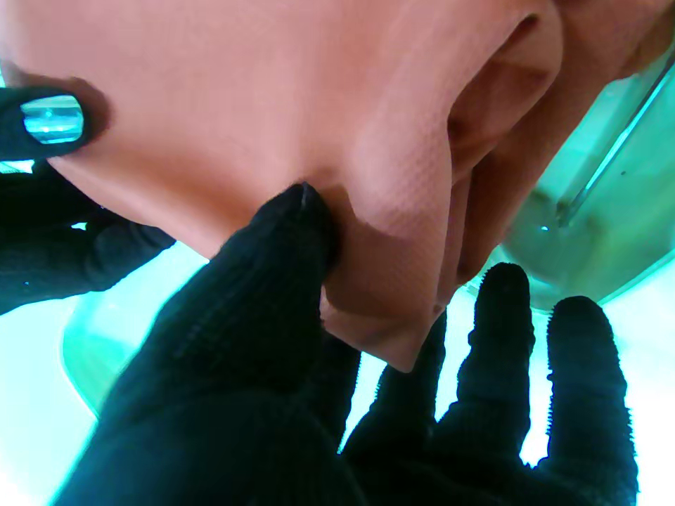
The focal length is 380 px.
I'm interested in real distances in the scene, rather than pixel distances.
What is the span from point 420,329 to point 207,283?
68 millimetres

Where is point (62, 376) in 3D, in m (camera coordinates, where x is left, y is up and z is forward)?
(0.232, -0.105, 0.328)

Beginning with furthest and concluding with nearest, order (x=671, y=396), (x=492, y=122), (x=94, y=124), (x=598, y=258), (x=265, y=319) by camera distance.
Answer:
(x=671, y=396)
(x=598, y=258)
(x=94, y=124)
(x=492, y=122)
(x=265, y=319)

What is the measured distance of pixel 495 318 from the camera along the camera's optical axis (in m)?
0.129

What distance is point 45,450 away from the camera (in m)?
0.302

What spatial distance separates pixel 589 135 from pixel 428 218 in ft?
0.373

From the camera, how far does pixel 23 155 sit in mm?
129

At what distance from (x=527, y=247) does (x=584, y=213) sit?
3.3 cm

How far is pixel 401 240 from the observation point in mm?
96

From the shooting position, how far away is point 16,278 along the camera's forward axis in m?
0.147

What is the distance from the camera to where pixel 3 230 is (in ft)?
0.500

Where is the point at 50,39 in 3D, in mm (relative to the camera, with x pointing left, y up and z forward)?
(100, 75, 137)

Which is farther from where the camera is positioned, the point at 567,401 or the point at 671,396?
the point at 671,396

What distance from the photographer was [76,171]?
152 millimetres

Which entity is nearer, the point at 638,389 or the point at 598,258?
the point at 598,258

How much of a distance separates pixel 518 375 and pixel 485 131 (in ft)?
0.250

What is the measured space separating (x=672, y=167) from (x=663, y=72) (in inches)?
1.68

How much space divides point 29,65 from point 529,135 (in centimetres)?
17.5

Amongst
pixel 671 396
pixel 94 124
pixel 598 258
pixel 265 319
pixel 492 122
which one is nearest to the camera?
pixel 265 319

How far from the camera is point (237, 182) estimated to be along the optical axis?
0.136 metres

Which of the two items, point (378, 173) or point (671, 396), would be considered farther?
point (671, 396)

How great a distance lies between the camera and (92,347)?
1.078 ft

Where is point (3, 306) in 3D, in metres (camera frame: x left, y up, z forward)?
(0.130, -0.021, 0.152)
